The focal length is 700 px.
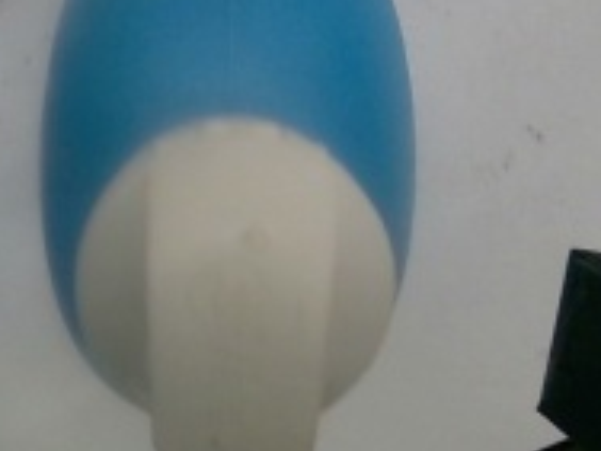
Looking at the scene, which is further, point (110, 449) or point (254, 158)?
point (110, 449)

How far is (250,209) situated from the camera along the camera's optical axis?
0.211ft

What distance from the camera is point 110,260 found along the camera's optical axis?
71 mm

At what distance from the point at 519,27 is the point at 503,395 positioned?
142mm

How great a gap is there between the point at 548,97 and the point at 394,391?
12.5cm

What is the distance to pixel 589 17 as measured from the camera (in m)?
0.26

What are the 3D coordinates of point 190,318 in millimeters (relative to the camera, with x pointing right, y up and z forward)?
(-10, -8, 62)

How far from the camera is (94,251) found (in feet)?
0.24

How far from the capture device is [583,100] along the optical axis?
269 millimetres

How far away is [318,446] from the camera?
0.29 m

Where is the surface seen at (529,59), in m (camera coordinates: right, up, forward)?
(0.077, 0.058, 0.262)

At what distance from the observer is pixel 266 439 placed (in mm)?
65

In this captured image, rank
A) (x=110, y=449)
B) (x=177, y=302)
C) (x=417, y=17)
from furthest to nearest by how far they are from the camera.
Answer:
(x=110, y=449) → (x=417, y=17) → (x=177, y=302)

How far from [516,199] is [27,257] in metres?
0.18

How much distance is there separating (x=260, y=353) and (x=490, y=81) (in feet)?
0.72

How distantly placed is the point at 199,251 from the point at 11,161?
0.685 ft

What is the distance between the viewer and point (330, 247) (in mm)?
68

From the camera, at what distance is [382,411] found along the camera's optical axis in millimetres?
293

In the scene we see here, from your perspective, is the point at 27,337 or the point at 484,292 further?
the point at 484,292

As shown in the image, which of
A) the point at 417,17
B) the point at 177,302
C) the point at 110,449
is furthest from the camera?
the point at 110,449

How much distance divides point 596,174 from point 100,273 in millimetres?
242

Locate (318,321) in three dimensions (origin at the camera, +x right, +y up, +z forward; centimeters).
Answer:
(0.1, -0.9, 6.5)

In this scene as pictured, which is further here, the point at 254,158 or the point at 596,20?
the point at 596,20
